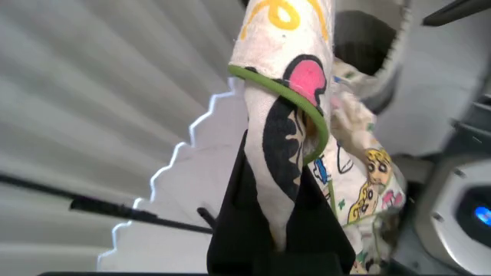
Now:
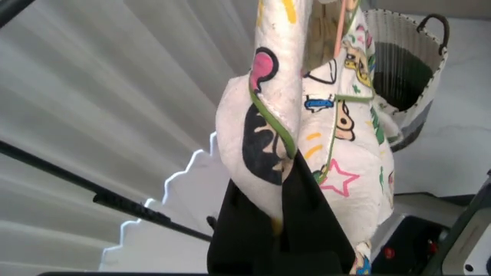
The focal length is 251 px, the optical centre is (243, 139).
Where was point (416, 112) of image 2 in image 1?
[387, 76]
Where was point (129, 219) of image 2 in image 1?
[119, 222]
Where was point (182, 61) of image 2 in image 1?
[148, 54]
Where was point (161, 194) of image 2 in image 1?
[148, 192]
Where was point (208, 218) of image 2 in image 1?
[198, 209]
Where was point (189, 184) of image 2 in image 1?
[176, 178]
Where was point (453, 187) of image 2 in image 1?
[428, 145]
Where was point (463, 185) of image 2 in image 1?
[437, 141]
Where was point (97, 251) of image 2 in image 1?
[91, 258]
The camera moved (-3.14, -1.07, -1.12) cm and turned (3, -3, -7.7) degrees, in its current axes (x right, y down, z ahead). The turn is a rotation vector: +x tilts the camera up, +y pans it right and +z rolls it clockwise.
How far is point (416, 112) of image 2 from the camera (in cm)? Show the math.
In image 1: (387, 76)
Lens distortion: small
With the camera's turn undone = (387, 76) rotated by (-3, 3, 7.7) degrees = (410, 109)
Disparity in x = 410 − 416 = -6 px, too small to triangulate
Depth by eye ≈ 79.2 cm
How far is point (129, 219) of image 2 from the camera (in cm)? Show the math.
In image 1: (119, 222)
Lens distortion: small
With the camera's turn undone = (119, 222) rotated by (-3, 3, 7.7) degrees = (122, 218)
Disparity in x = 122 − 129 = -7 px, too small to triangulate
Depth by eye ≈ 153.5 cm
